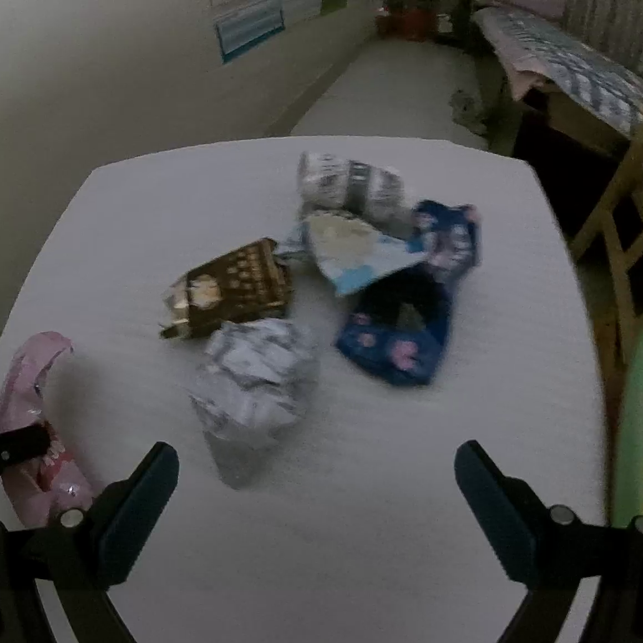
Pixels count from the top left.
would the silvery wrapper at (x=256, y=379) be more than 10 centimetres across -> Nope
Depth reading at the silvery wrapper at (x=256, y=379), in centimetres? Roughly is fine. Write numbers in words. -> Sixteen centimetres
